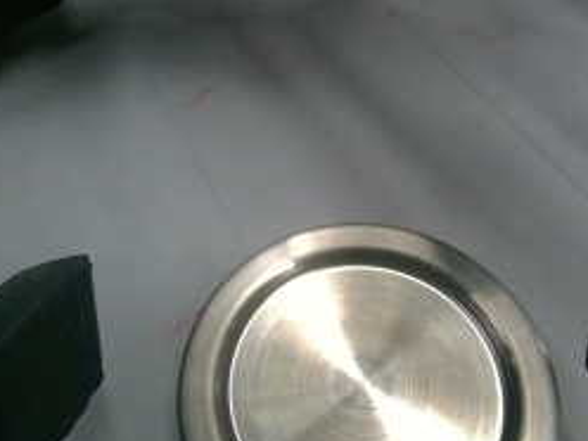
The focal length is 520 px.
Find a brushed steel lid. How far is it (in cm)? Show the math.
Position in the image: (371, 404)
Endpoints: (181, 376), (551, 376)
Size in the image = 551 - 181 = 370 px
Real size ≈ 7.1 cm
Distance = focal length × real size / size in the image = 520 × 7.1 / 370 = 10.0 cm
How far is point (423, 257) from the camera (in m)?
0.113
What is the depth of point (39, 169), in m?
0.156
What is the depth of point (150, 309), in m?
0.129
